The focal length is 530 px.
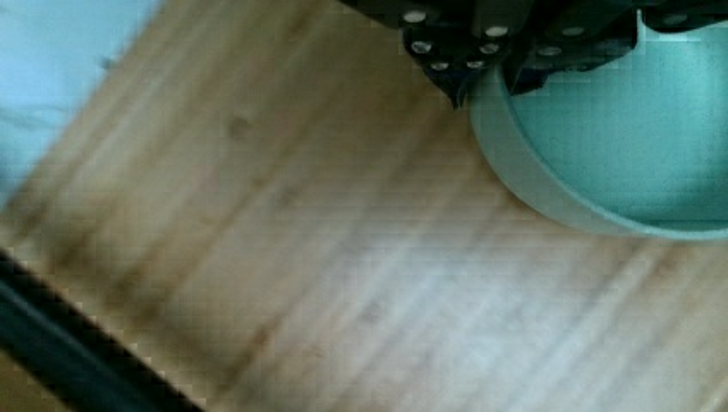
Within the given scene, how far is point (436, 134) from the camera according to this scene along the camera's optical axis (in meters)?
0.223

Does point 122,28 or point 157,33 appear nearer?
point 157,33

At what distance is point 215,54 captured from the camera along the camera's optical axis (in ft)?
0.776

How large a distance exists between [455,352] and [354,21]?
14.6 centimetres

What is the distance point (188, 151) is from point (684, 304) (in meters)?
0.214

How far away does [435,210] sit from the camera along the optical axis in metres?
0.221

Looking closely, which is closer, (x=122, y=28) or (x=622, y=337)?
(x=622, y=337)

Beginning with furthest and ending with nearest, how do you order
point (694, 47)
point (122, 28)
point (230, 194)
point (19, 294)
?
point (122, 28) > point (230, 194) > point (694, 47) > point (19, 294)

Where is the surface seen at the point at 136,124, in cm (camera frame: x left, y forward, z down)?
(10.5, 23.8, -3.4)

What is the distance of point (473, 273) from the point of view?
0.217 m

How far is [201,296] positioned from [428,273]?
0.320 ft

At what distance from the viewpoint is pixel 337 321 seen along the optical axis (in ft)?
0.727

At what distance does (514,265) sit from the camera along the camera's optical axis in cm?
21.6

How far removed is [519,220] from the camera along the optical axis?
0.217m

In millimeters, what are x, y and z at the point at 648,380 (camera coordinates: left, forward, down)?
(-107, 206, 70)

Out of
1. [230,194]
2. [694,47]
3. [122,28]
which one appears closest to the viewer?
[694,47]

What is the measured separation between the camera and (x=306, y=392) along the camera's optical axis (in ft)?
0.724

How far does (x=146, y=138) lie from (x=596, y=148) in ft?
0.617

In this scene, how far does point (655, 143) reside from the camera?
7.77 inches

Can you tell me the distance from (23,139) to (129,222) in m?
0.082

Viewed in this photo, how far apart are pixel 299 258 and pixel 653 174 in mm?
142

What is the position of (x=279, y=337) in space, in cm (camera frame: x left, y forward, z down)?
(3.9, 22.4, 5.8)

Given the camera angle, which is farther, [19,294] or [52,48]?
[52,48]
